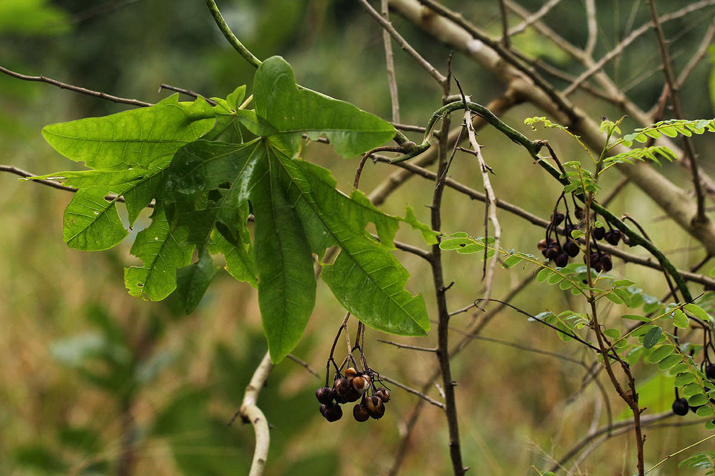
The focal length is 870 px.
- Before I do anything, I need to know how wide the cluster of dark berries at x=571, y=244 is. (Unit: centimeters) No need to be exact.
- ~4 cm
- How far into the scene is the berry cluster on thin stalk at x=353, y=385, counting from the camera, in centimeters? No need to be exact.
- ~46 cm
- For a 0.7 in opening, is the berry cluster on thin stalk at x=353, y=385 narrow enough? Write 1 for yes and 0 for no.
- 0
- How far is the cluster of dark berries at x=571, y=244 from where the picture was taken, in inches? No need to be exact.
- ~20 in
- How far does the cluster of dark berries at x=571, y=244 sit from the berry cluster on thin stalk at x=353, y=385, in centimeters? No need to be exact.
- ~16 cm
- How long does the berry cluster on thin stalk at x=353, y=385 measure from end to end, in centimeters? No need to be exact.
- ~6 cm
